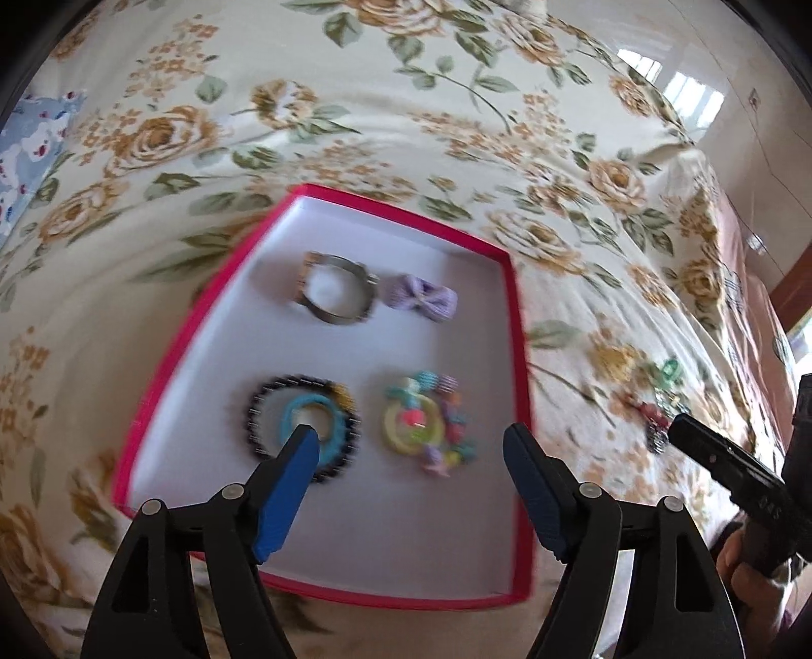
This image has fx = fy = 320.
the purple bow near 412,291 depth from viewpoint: 25 cm
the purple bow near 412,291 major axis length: 5 cm
